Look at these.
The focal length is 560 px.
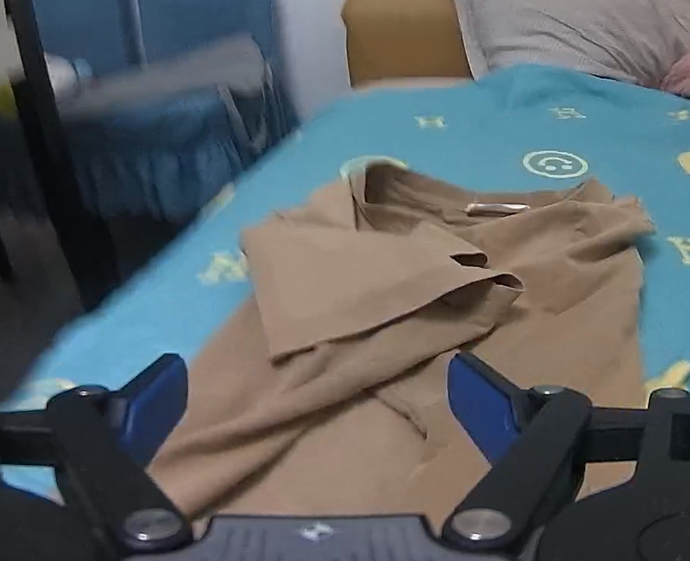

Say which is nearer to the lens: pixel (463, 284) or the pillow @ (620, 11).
pixel (463, 284)
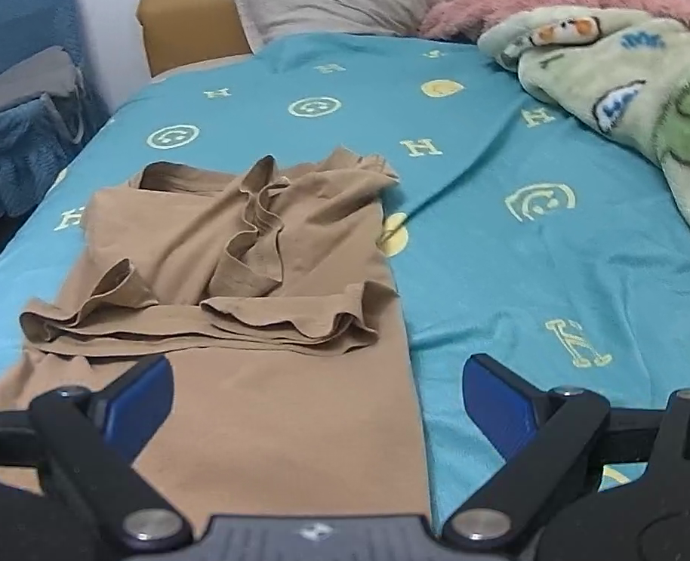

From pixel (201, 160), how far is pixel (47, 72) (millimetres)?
733
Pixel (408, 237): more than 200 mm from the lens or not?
Yes.
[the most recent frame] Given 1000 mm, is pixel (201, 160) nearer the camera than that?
Yes.
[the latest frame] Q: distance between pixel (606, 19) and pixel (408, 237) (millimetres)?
498
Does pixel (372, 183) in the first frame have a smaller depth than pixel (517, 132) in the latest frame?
Yes.
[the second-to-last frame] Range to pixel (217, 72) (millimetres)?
1027
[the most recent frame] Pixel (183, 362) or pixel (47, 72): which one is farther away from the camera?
pixel (47, 72)
